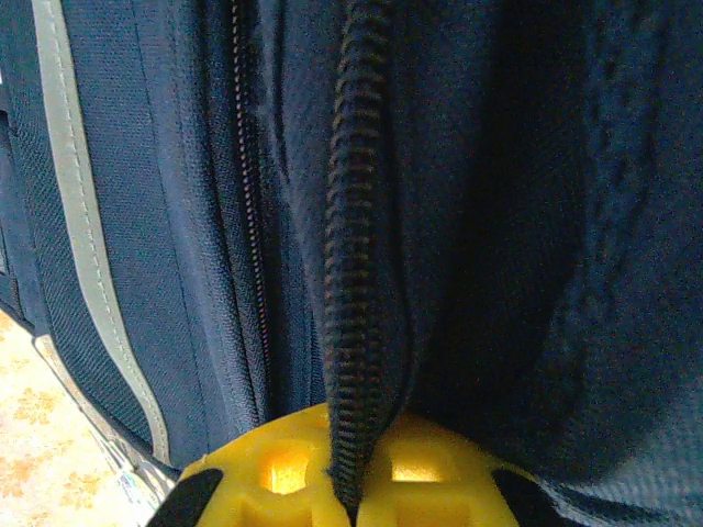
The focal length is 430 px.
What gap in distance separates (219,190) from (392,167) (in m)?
0.05

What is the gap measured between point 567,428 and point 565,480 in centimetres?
1.3

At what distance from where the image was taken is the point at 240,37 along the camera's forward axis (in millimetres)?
81

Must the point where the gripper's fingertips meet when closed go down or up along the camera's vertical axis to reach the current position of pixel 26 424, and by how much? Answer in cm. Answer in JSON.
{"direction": "down", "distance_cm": 20.7}

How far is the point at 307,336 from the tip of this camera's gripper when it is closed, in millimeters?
26

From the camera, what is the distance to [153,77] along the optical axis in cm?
9.6

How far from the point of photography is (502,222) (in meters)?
0.07

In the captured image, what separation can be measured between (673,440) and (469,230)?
4.6cm

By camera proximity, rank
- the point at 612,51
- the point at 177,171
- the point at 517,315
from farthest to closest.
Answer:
the point at 177,171 > the point at 517,315 > the point at 612,51

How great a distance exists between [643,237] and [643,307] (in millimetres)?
11

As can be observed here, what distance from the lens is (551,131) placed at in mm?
65

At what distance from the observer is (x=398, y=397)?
0.07 metres

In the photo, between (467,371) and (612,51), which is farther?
(467,371)

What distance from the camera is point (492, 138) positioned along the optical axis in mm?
69

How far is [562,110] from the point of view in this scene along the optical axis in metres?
0.06

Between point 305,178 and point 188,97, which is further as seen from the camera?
point 188,97

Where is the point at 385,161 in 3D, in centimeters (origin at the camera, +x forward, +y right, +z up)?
(6.2, 0.4, 1.4)

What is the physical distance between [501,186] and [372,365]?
0.04m

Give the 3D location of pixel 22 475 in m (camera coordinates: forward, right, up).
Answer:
(0.603, -0.471, -0.306)

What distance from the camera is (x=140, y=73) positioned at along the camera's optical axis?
0.330ft

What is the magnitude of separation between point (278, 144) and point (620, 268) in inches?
2.54

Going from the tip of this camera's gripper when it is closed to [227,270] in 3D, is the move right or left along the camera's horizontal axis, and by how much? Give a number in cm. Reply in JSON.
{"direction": "left", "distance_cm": 3.2}

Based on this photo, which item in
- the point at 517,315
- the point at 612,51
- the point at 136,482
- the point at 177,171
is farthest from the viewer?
the point at 136,482

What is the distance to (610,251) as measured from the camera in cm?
6.5

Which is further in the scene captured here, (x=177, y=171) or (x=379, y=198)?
(x=177, y=171)

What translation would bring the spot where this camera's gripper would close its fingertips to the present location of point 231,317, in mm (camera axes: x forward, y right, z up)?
(18, -33, 20)

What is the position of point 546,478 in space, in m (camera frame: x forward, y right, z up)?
(0.082, 0.037, -0.042)
